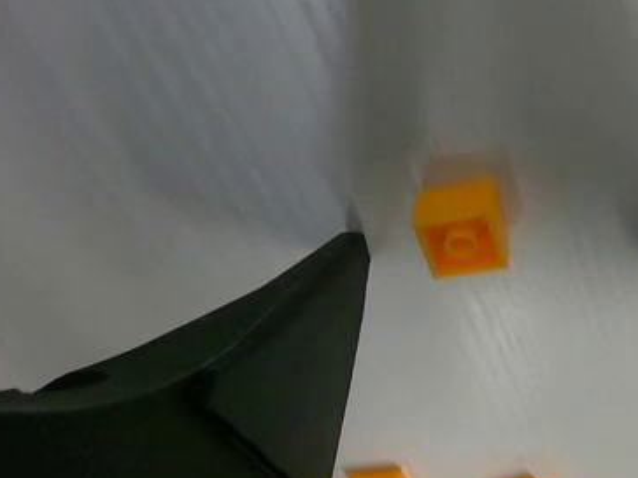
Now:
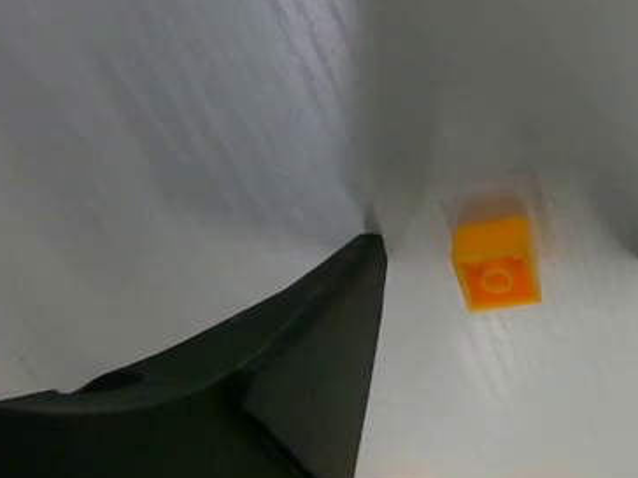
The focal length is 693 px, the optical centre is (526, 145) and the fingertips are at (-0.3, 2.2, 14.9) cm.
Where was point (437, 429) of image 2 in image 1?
[416, 406]
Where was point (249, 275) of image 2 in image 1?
[233, 268]
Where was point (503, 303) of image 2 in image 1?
[471, 270]
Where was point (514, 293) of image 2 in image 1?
[488, 265]
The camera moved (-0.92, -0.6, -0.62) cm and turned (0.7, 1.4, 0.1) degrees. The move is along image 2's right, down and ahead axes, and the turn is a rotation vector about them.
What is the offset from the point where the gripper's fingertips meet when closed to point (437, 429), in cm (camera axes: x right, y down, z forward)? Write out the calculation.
Match in image 1: (416, 406)
Lens distortion: small
Without the rotation = (416, 406) rotated by (-0.7, -1.4, -0.1) degrees = (398, 417)
Disparity in x = 398 - 437 = -39 px
Pixels from centre = 398 - 526 = -128 px
Depth = (focal length × move right - pixels from centre × move ahead) / disparity = (693 × (-0.92) - (-128) × (-0.62)) / (-39) = (-637.56 - 79.36) / (-39) = -716.92 / (-39) = 18.4 cm
Right of the camera = (x - centre x) × depth / focal length = (437 - 526) × 18.4 / 693 = -2.4 cm
Down from the camera = (y - centre y) × depth / focal length = (429 - 145) × 18.4 / 693 = 7.5 cm
From the fingertips = (right, down, depth) - fingertips = (-2.4, 7.5, 18.4) - (-0.3, 2.2, 14.9) = (-2.1, 5.3, 3.5) cm
Between the fingers? no
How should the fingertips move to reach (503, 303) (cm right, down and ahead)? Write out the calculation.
Match in image 1: (471, 270)
Lens distortion: small
Without the rotation = (471, 270) rotated by (-0.7, -1.4, -0.1) degrees = (454, 279)
Disparity in x = 454 - 503 = -49 px
Pixels from centre = 454 - 526 = -72 px
Depth = (focal length × move right - pixels from centre × move ahead) / disparity = (693 × (-0.92) - (-72) × (-0.62)) / (-49) = (-637.56 - 44.64) / (-49) = -682.2 / (-49) = 13.9 cm
Right of the camera = (x - centre x) × depth / focal length = (503 - 526) × 13.9 / 693 = -0.5 cm
Down from the camera = (y - centre y) × depth / focal length = (303 - 145) × 13.9 / 693 = 3.2 cm
From the fingertips = (right, down, depth) - fingertips = (-0.5, 3.2, 13.9) - (-0.3, 2.2, 14.9) = (-0.2, 1.0, -1.0) cm
Between the fingers? yes
